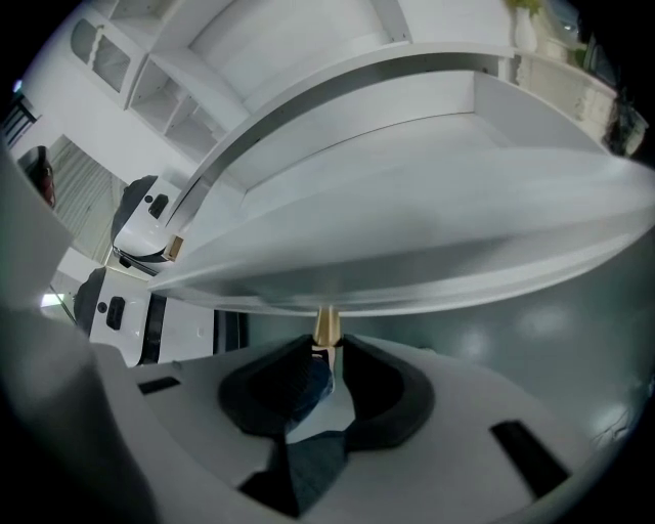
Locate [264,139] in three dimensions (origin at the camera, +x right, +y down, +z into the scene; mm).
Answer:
(-123, -241, 246)

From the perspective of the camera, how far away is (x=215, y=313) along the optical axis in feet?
3.02

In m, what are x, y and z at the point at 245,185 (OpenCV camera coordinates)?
(-0.203, -0.188, 0.334)

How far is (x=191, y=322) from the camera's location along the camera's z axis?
721 mm

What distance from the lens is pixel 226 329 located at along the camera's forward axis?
2.873 feet

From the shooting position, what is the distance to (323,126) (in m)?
0.23

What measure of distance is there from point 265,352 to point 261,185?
1.119ft

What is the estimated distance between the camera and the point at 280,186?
0.852 ft

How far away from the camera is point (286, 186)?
0.829 feet

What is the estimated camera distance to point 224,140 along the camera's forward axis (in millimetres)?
196

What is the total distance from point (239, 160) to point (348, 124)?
9.47 inches

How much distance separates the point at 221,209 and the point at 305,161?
216mm

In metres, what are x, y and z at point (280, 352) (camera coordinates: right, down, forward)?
(-0.024, 0.049, 0.073)

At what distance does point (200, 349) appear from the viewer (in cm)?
70.4

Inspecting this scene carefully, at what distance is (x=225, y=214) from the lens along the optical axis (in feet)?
1.02

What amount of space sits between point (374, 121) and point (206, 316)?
1.23 meters
